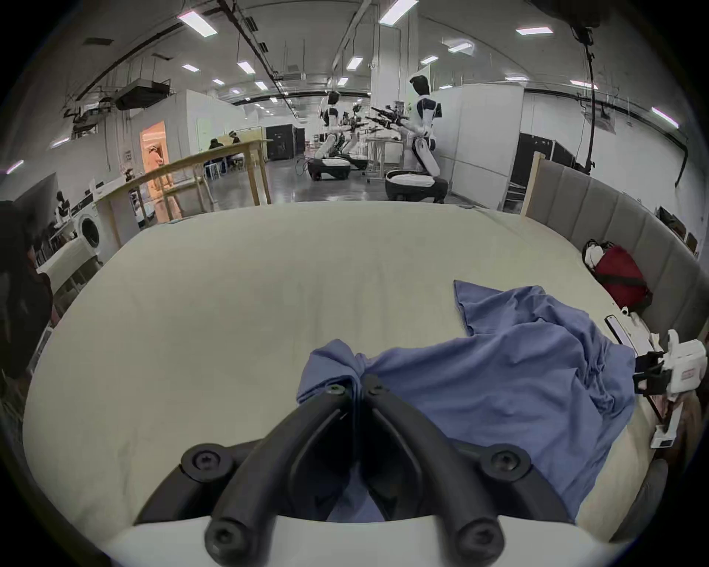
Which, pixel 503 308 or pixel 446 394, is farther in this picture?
pixel 503 308

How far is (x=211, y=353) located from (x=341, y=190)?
113.42 inches

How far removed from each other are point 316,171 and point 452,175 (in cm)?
212.7

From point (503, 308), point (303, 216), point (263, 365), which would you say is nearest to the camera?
point (263, 365)

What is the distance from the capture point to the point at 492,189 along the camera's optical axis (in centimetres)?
212.6

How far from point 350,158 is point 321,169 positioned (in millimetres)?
1159

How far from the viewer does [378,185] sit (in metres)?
3.05

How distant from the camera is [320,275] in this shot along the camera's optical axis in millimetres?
371

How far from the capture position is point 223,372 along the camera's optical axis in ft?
0.69

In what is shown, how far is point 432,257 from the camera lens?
1.416 feet

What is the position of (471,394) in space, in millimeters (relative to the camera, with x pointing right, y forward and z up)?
(110, 161, -105)

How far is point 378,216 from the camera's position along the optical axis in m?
0.63

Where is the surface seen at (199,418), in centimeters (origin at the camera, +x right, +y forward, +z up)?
(-17.1, 15.8, -14.8)

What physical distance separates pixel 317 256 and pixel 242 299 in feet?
0.57

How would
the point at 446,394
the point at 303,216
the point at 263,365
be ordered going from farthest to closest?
the point at 303,216 > the point at 263,365 > the point at 446,394

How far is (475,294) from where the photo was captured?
32.8cm

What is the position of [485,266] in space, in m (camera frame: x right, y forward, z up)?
(0.292, 0.413, 0.040)

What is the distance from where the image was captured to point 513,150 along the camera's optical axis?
64.12 inches

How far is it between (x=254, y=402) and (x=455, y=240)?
0.55 meters

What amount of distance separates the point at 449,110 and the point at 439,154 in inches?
30.02

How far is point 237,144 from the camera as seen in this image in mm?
1058

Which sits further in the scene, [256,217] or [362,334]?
[256,217]

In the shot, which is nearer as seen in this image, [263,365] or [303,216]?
[263,365]
